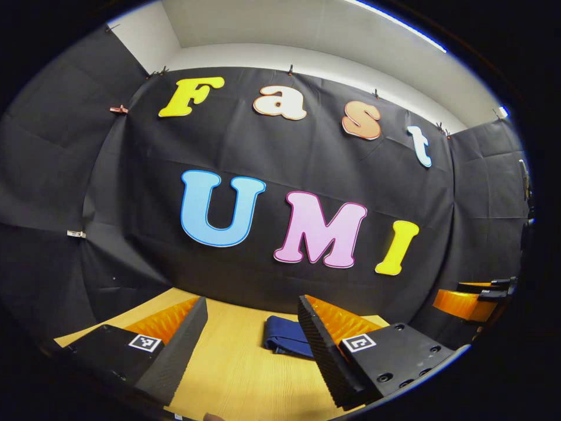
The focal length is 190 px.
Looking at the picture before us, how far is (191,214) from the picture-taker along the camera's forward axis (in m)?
0.693

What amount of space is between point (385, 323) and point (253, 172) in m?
1.168

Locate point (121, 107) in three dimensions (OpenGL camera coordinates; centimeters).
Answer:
(-84.5, 67.2, -59.6)

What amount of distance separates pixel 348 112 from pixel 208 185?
2.507ft

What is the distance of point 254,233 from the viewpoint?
724mm

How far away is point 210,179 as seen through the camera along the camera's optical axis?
2.283 ft

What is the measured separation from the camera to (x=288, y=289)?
2.504ft

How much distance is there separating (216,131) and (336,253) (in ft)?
2.577

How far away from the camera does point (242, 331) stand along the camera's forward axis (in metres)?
0.565

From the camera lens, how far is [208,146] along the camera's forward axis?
0.699 meters

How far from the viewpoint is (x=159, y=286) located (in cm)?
76.0

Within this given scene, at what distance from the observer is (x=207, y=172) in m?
0.696

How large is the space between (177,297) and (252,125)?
969 mm

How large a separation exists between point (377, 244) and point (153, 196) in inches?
41.66

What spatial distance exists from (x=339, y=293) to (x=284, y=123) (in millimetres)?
909

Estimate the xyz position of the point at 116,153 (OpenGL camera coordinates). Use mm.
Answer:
(-825, 348, -642)

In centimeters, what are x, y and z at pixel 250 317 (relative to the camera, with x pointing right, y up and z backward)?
(-11.5, -54.5, -70.7)

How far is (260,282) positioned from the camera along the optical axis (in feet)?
2.480
